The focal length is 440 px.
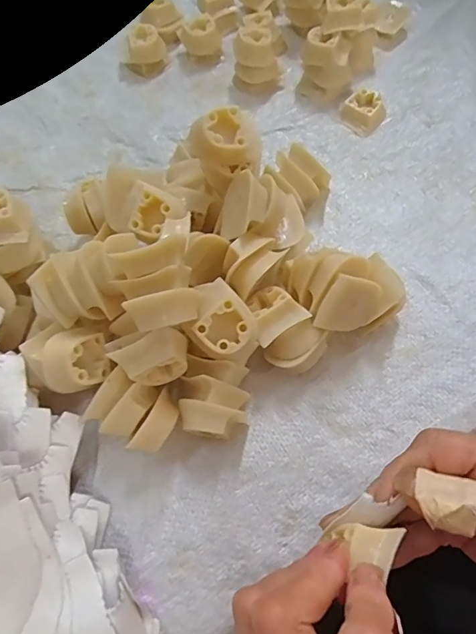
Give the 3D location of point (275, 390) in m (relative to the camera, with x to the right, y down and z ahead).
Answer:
(0.027, 0.053, 0.308)

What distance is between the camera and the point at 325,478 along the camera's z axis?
280 mm

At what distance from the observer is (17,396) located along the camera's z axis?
0.887 ft

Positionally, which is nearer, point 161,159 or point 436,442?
point 436,442

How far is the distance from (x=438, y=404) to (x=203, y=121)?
0.25 metres

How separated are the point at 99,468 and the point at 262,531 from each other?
115 millimetres

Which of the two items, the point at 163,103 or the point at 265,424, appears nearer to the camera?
the point at 265,424

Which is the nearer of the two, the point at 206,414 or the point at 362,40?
the point at 206,414

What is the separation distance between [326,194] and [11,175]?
29.3cm

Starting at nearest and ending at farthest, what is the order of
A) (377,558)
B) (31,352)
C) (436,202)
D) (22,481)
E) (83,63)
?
(377,558) < (22,481) < (31,352) < (436,202) < (83,63)

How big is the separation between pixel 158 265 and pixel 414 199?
24.7 cm

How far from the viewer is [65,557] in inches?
9.79

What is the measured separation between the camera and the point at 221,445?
29.4 centimetres

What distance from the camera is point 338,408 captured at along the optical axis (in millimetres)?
299

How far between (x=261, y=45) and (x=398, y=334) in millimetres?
299

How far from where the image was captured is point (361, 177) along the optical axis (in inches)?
15.43

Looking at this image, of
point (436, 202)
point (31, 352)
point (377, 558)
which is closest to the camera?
point (377, 558)

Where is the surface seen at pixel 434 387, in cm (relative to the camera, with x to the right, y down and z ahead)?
(13.8, 4.9, 30.1)

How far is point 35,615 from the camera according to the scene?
234 mm

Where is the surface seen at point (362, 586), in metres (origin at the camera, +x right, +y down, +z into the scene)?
(0.047, 0.102, 0.161)

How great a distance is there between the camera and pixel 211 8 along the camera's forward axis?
0.49 metres

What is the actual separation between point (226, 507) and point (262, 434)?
52 millimetres

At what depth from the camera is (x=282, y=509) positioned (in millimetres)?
272
